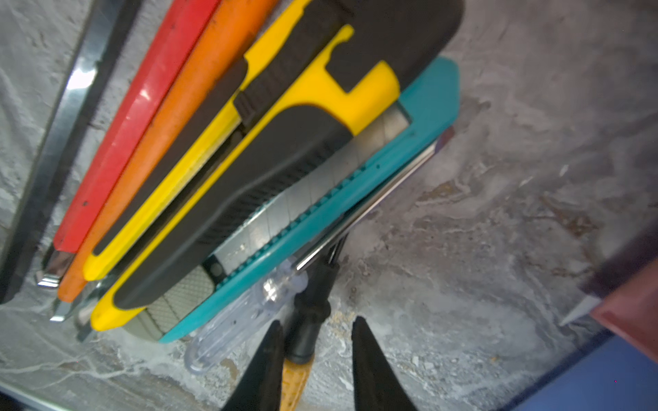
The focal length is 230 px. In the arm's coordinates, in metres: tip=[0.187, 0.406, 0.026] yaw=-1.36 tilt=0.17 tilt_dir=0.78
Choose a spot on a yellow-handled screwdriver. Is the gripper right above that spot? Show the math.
Yellow-handled screwdriver: at (295, 384)
Going straight down, the gripper lands at: (310, 332)
Gap right in the image ≈ -0.006 m
Gap up in the image ≈ -0.019 m
Image right, in the arm's axes = (cos(yaw), sin(yaw)) = (cos(-1.36), sin(-1.36)) = (0.209, -0.978)
Image up, in the arm's axes = (-sin(yaw), cos(yaw)) = (0.978, 0.209)
Move = gap right × image right + gap up × image up = -0.006 × (0.209, -0.978) + (-0.019) × (0.978, 0.209) = (-0.020, 0.002) m
New position = tip + move = (0.187, 0.406) + (-0.020, 0.002) = (0.167, 0.408) m
Length of the move = √((-0.020)² + 0.002²) = 0.02010 m
Lined up (within 0.02 m)? 0.02010 ≥ 0.02, so no
